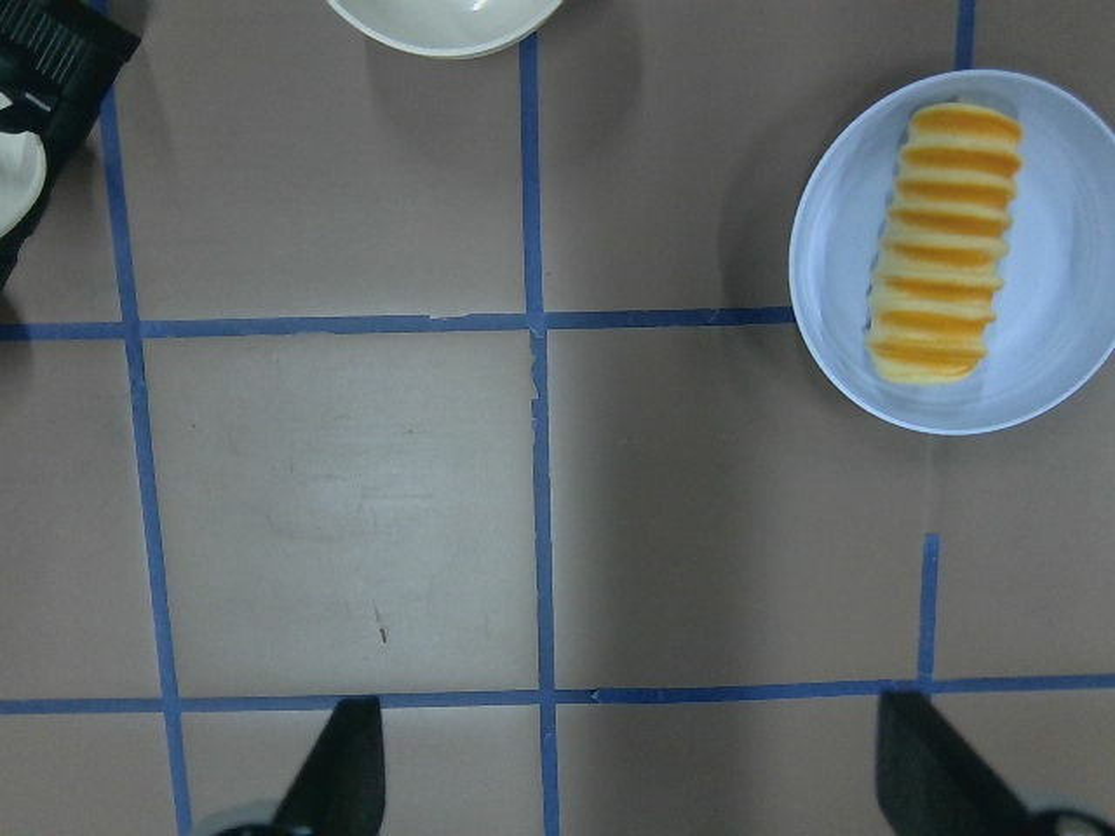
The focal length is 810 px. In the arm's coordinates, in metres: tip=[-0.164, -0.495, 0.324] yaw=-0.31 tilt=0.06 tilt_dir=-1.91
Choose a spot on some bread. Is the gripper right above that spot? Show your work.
Bread: at (934, 279)
Going straight down, the gripper lands at: (583, 424)
Gap right in the image: about 0.185 m
Gap up in the image: about 0.087 m
Image right, in the arm's axes = (cos(yaw), sin(yaw)) = (cos(-0.31), sin(-0.31)) = (0.952, -0.305)
Image up, in the arm's axes = (-sin(yaw), cos(yaw)) = (0.305, 0.952)
Move = gap right * image right + gap up * image up = 0.185 * (0.952, -0.305) + 0.087 * (0.305, 0.952) = (0.203, 0.026) m
Target = tip + move = (-0.164, -0.495) + (0.203, 0.026) = (0.039, -0.469) m
Distance to move = sqrt(0.203^2 + 0.026^2) = 0.205 m
Lined up (within 0.02 m)? 0.205 >= 0.02, so no
